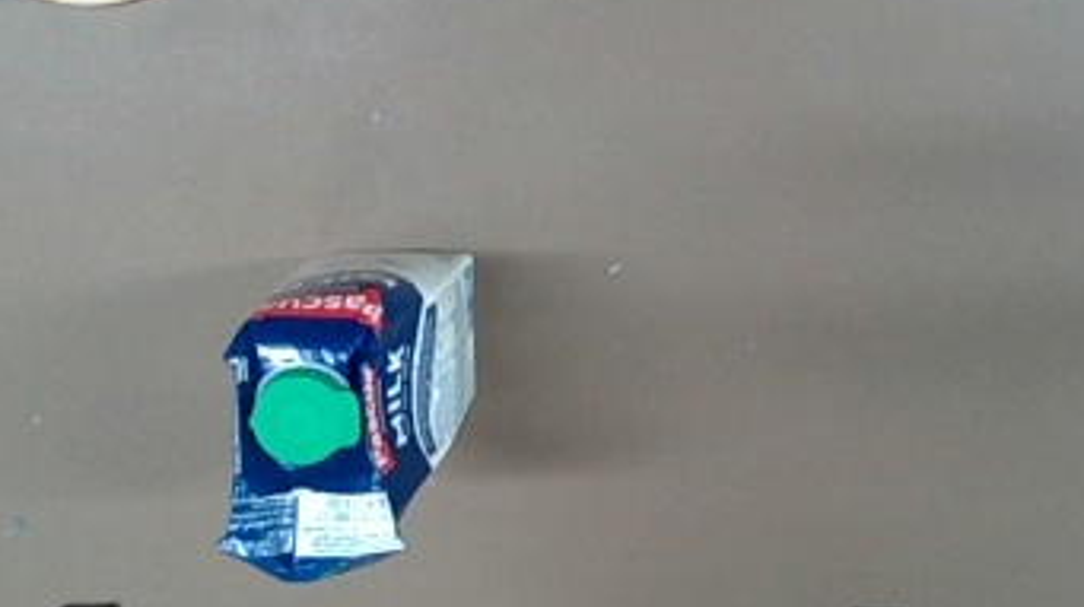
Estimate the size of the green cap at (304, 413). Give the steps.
True size ≈ 3.5 cm
Endpoints: (256, 438), (350, 391)
Apparent size = √((350 − 256)² + (438 − 391)²) = 105 px
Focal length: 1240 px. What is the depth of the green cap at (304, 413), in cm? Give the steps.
Depth = focal length × true size / apparent size = 1240 × 3.5 / 105 = 41.3 cm
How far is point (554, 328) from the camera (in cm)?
59.5
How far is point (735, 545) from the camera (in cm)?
61.0
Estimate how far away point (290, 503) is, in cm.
41.1
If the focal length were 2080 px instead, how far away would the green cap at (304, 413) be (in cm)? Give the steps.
Depth = focal length × true size / apparent size = 2080 × 3.5 / 105 = 69.3 cm
